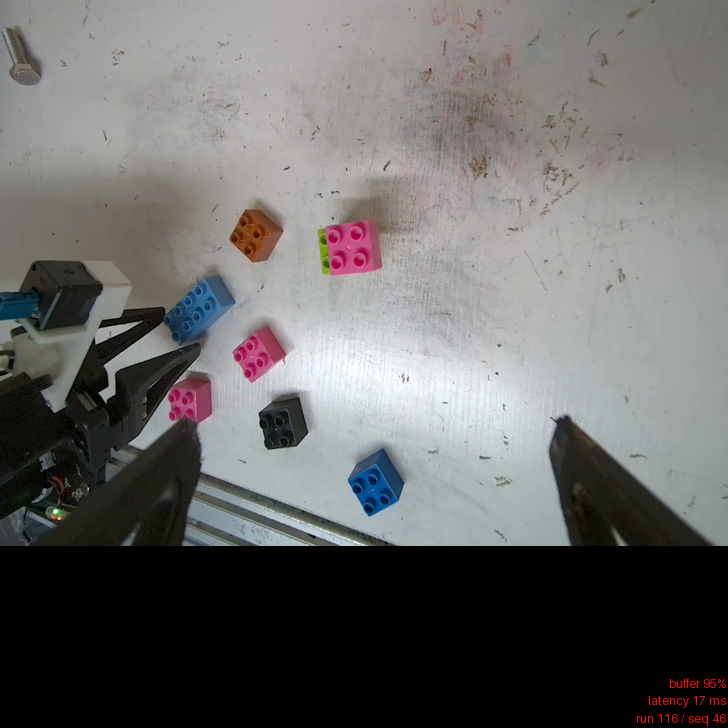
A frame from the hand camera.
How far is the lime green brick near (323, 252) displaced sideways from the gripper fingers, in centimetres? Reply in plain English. Should be 4.0 cm left.
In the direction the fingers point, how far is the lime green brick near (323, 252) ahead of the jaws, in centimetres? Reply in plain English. Looks like 15.9 cm.
